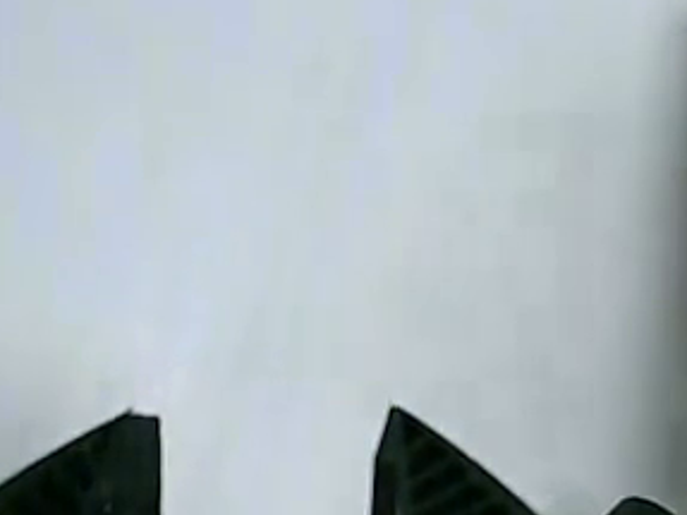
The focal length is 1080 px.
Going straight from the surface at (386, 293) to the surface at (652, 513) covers 7.5 cm.
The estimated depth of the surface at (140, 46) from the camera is 29.1 cm.
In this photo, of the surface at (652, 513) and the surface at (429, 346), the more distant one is the surface at (429, 346).
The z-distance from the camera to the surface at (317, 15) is 30.6 cm.
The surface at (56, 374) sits 22.7 cm from the camera.
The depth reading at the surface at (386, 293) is 25.2 cm.
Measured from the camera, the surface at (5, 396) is 22.3 cm away.
